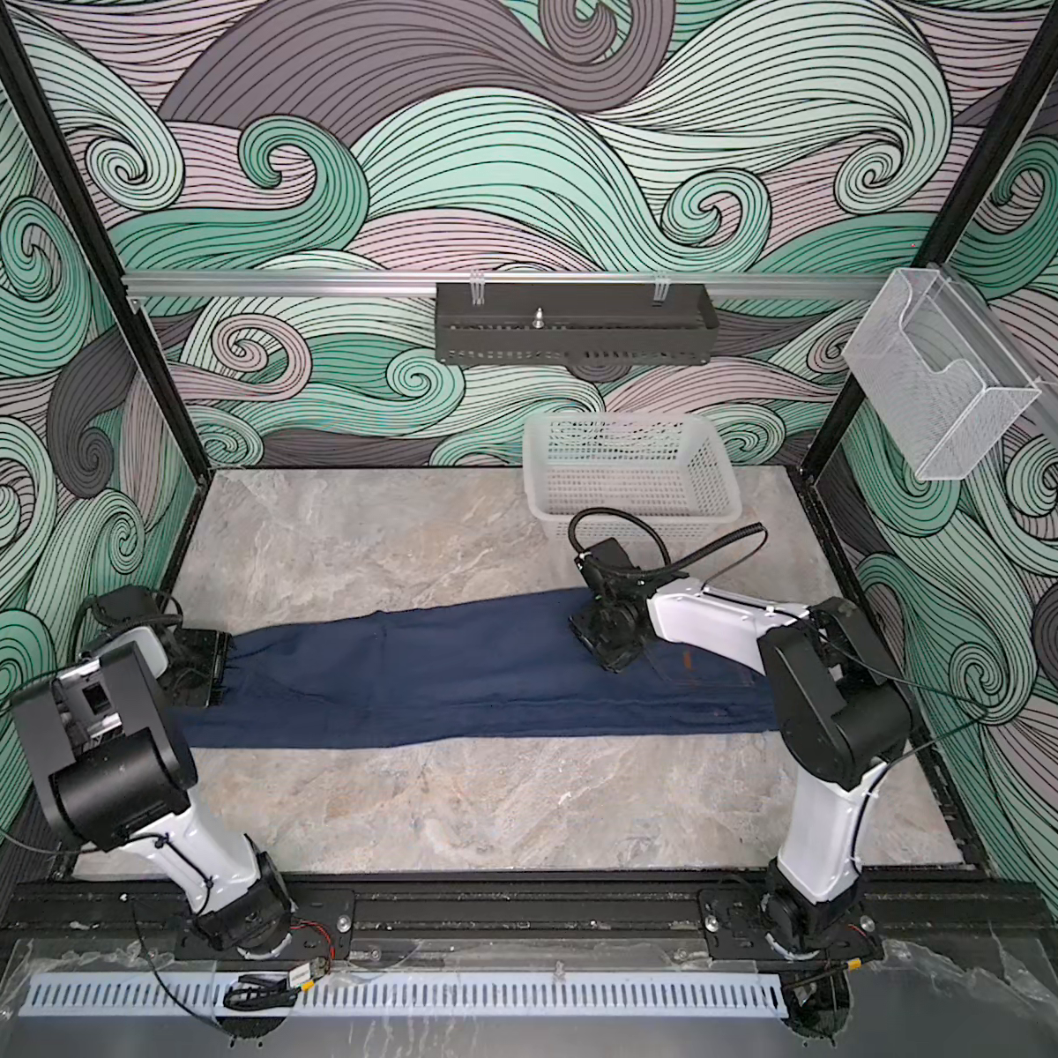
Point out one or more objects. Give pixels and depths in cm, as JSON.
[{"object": "white slotted cable duct", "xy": [152, 994], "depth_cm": 70.7}, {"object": "black base mounting rail", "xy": [376, 922], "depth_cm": 75.8}]
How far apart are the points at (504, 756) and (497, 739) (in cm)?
2.6
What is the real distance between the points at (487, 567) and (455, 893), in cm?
49.7
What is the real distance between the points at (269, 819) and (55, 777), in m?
0.42
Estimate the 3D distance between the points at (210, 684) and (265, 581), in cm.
25.7
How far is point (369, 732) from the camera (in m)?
0.91
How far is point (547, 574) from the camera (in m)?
1.09
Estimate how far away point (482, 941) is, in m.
0.74
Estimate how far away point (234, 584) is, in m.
1.08
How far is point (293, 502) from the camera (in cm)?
120.2
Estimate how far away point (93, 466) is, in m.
0.94
